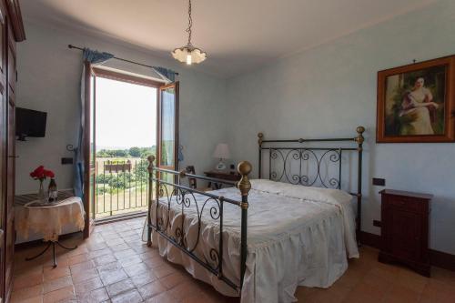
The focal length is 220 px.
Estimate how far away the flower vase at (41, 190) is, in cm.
239.3
